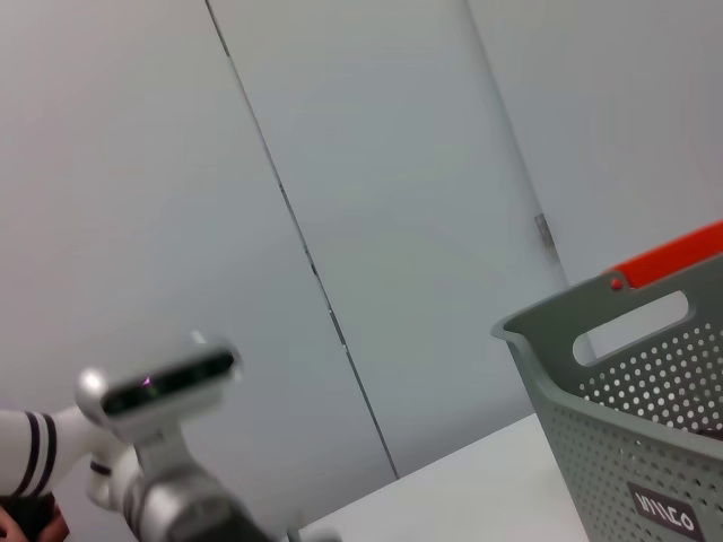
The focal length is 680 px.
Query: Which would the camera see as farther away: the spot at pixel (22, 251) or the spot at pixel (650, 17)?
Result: spot at pixel (22, 251)
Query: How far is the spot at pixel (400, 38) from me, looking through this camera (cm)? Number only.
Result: 85.2
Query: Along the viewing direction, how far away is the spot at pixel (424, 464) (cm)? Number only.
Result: 89.4
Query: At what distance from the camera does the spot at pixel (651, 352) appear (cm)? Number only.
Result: 56.0
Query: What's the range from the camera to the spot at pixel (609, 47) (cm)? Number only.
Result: 69.0
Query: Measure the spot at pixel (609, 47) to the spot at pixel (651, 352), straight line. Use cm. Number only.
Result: 31.8
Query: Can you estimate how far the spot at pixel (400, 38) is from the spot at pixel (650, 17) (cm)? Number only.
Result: 31.8
